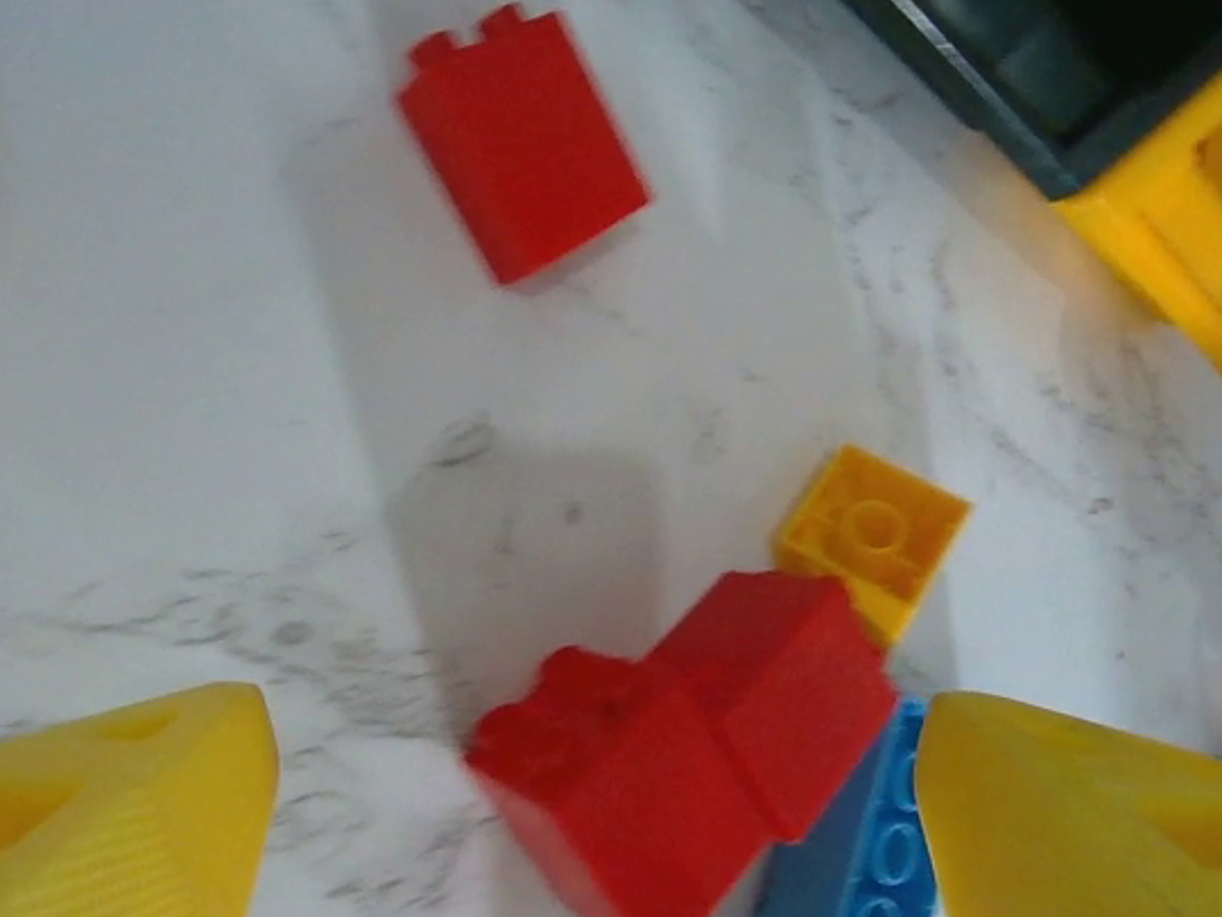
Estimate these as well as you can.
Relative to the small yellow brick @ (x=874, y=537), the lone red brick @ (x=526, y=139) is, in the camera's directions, 75 millimetres to the left, 73 millimetres up and 43 millimetres back.
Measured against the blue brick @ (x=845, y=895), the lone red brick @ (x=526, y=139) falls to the left in the image.
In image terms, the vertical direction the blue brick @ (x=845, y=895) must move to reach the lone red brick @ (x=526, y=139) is up.
